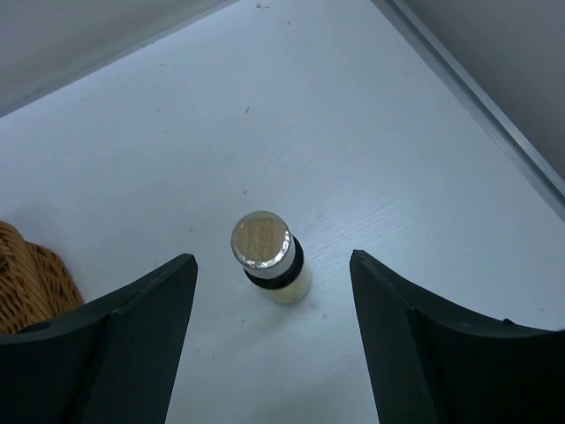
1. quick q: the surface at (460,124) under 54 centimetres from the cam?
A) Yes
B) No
A
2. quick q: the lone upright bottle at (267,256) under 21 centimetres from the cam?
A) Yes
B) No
A
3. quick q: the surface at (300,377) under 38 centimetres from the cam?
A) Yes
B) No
A
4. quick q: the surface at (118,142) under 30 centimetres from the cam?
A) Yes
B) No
B
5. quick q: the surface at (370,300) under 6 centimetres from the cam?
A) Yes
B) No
B
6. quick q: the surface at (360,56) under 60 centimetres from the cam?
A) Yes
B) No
A
